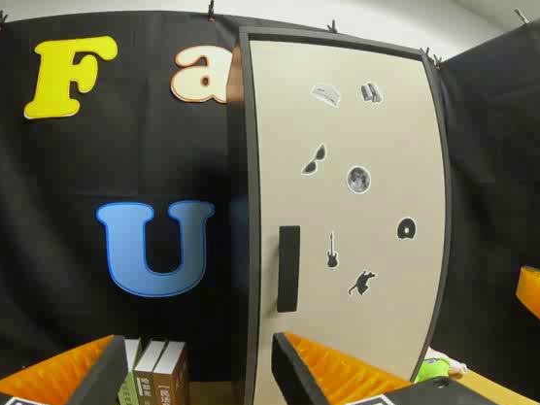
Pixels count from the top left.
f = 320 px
the point at [436, 220] distance from viewpoint (m) = 0.527
estimated depth of the point at [222, 102] (m) = 0.900
distance from camera to the point at [420, 56] (m) = 0.539
foreground pick, the point at [344, 62] vs the point at [145, 31] = point at [344, 62]
depth to the point at [277, 136] (m) = 0.465
distance camera to the point at [263, 267] (m) = 0.463
